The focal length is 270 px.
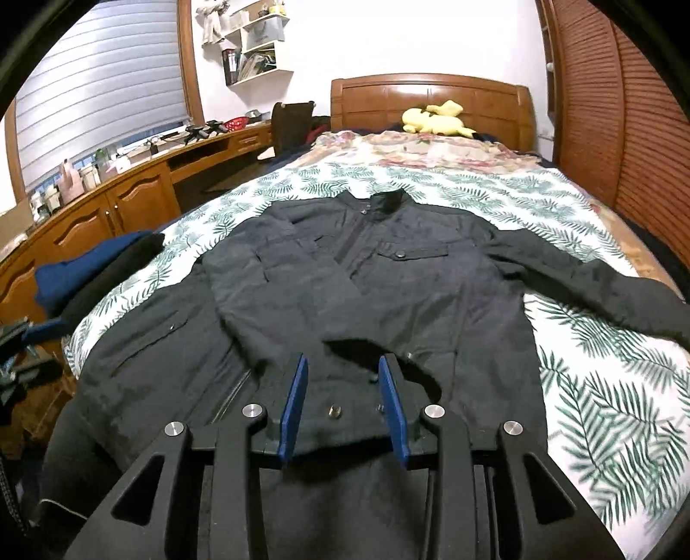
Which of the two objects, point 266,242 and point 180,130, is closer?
point 266,242

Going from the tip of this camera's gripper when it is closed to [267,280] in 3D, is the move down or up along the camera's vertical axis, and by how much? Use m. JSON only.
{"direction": "up", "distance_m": 0.057}

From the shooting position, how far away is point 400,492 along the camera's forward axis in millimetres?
154

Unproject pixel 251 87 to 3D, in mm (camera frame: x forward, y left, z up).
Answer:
(1702, 801, 1812)

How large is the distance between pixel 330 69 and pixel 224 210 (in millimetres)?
1684

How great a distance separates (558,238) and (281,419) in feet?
1.969

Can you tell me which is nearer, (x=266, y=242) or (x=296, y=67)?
(x=266, y=242)

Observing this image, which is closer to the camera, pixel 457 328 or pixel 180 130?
pixel 457 328

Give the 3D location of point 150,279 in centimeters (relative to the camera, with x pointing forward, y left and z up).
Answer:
(44.6, 40.1, 3.0)

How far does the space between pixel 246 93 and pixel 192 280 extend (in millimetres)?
2272

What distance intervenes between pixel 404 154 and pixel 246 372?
4.157 ft

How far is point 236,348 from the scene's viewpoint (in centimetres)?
27.6

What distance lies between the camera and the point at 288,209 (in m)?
0.608

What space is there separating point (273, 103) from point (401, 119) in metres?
1.119

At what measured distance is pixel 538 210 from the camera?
20.24 inches

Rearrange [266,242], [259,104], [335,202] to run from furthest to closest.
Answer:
[259,104] > [335,202] > [266,242]

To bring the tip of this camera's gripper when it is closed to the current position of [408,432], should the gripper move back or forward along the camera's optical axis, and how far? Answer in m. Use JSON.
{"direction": "back", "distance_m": 0.059}

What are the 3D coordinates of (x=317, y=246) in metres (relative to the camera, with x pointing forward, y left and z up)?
(0.472, 0.046, 0.085)

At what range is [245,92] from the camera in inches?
67.98

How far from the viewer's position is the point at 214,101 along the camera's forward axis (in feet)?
5.009

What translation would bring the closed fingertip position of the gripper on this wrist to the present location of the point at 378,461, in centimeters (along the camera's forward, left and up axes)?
(4.8, -2.7, -9.6)

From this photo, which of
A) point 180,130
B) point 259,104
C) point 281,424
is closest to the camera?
point 281,424

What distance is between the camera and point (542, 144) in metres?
1.256

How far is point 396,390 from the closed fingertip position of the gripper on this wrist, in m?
0.043

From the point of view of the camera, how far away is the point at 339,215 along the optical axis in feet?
1.884

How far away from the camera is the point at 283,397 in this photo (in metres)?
0.084

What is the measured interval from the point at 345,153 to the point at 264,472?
1365mm
